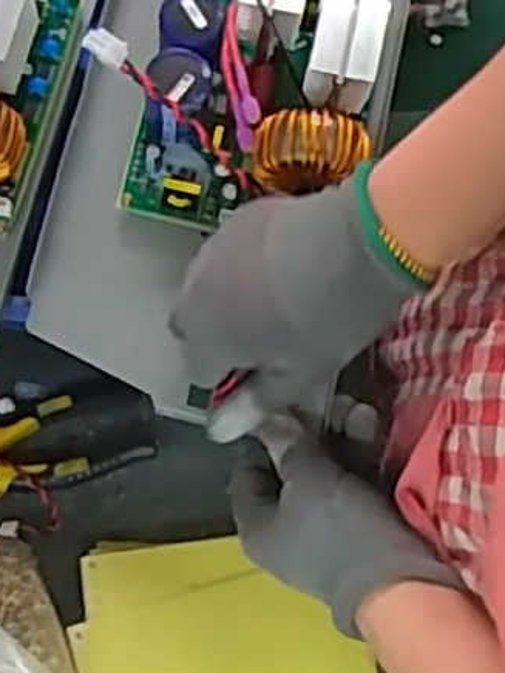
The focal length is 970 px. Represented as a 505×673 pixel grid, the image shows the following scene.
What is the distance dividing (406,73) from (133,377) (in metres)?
0.71

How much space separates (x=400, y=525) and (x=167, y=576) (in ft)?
0.52

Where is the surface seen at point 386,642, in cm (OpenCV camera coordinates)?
(5.5, 12.8, 41.2)

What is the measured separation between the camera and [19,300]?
0.51 m

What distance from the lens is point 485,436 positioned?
1.308 feet

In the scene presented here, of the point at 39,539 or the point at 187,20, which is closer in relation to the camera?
the point at 187,20

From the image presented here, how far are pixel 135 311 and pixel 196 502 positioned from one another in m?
0.13

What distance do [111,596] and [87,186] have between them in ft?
0.74

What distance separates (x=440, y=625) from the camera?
1.352 feet

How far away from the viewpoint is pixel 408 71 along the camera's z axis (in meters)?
1.10

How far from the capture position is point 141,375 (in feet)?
1.66

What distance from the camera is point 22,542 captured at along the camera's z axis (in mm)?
556

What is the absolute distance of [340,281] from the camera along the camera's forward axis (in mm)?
421

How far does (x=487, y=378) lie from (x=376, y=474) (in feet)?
0.37

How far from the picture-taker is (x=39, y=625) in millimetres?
485

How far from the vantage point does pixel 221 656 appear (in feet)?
1.77

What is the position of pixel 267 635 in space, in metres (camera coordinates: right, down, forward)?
(0.008, 0.166, 0.545)

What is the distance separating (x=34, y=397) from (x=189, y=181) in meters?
0.17

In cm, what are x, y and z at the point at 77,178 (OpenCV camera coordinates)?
(-9.4, -8.5, 51.6)
